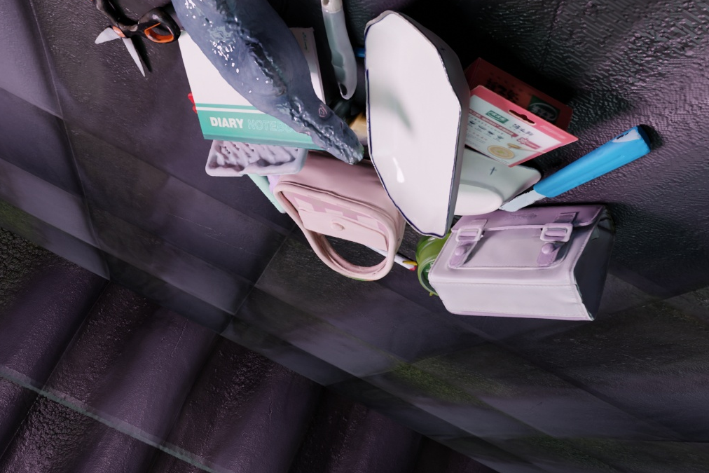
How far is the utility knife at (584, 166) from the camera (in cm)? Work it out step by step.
Edge pixels: (501, 210), (648, 136)
True size parallel to the image plane ≈ 18.3 cm
Apparent size = √((648 − 501)² + (210 − 136)²) = 165 px
Focal length ≈ 640 px
Distance from the camera = focal length × true size / apparent size = 640 × 18.3 / 165 = 71.0 cm
